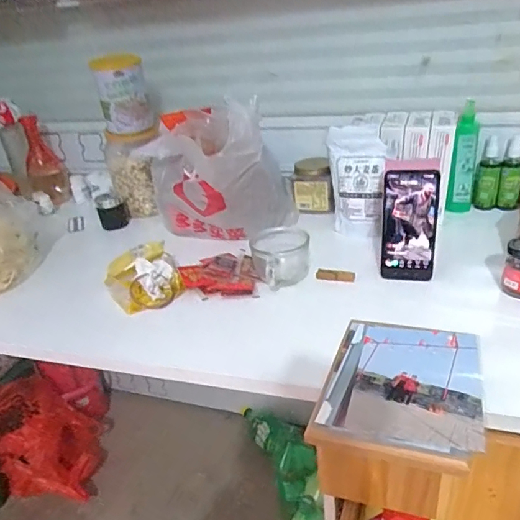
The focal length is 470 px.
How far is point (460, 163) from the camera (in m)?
0.868
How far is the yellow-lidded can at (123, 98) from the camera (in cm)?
95.4
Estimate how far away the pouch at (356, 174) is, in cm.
85.5
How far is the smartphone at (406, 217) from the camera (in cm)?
70.1
